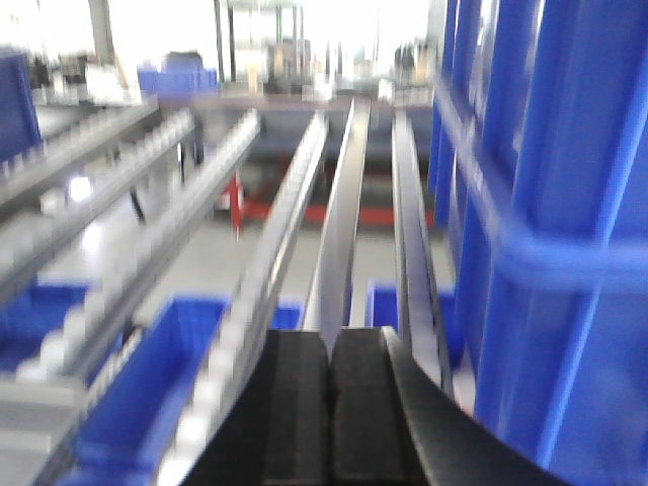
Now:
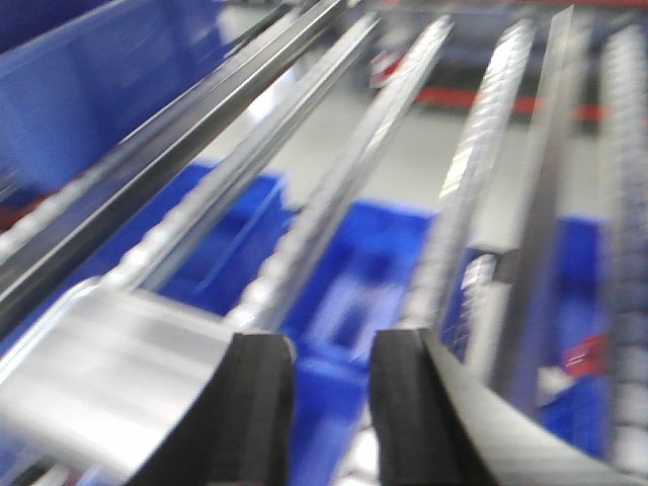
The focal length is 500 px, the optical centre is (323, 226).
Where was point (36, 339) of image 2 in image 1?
out of view
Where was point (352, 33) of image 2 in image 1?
[169, 123]
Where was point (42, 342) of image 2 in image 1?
out of view
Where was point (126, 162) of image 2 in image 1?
out of view
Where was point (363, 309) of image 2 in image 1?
hidden
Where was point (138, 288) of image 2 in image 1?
out of view
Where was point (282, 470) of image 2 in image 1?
on the gripper
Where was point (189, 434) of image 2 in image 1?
on the gripper
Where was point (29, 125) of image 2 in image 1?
out of view
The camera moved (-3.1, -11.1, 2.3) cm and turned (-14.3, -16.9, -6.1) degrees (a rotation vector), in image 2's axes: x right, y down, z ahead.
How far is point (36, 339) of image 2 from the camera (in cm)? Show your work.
Same point in image 1: out of view, so can't triangulate
Estimated depth ≈ 41.4 cm
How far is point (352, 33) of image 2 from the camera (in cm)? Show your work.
Same point in image 1: (169, 123)
Lens distortion: small
Corrected for the turn = (169, 123) rotated by (14.3, 16.9, 6.1) degrees = (334, -19)
Parallax in y = -19 - 33 = -52 px
Pixels from centre = -19 - 226 = -245 px
Depth = (focal length * move down - pixels from centre * move ahead) / parallax = (500 * (-11.1) - (-245) * 2.3) / (-52) = (-5550 - (-563.5)) / (-52) = -4986.5 / (-52) = 95.9 cm
